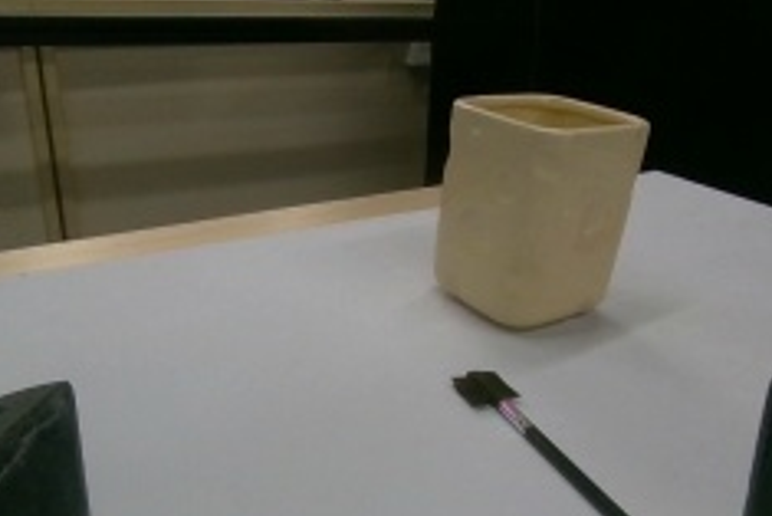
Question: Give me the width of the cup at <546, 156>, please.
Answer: 10.0 centimetres

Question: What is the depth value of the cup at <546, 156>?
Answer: 33.5 centimetres

